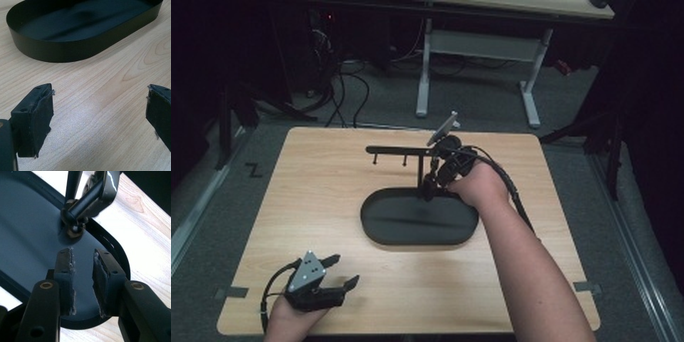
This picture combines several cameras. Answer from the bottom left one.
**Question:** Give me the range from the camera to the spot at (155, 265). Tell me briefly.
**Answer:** Depth: 277mm.

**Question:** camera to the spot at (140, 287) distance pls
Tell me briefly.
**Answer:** The depth is 74mm.

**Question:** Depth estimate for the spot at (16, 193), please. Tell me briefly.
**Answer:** Its depth is about 233mm.

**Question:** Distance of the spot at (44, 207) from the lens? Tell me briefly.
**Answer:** The spot at (44, 207) sits about 241mm away.

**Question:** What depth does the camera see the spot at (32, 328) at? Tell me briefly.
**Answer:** Looks like 48mm.

